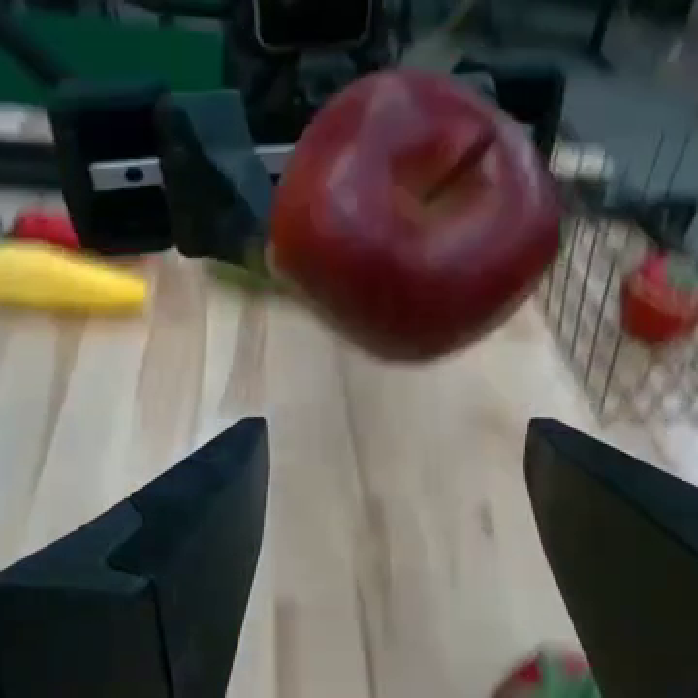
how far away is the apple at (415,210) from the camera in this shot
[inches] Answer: around 4.9 inches
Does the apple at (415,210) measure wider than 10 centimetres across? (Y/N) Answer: N
